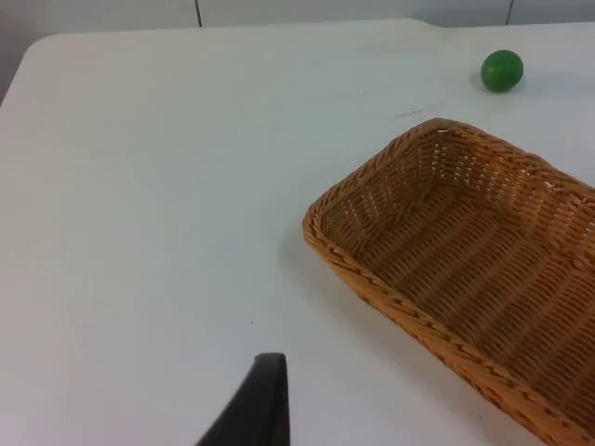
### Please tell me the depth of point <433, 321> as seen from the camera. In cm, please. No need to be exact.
Around 39 centimeters.

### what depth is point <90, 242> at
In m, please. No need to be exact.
Around 0.52 meters.

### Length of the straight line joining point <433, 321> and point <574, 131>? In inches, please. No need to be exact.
Around 13 inches.

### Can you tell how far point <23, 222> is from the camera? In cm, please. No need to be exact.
Around 53 centimeters.

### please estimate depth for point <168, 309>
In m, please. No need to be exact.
Around 0.47 meters.

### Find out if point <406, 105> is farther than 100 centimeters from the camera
No.

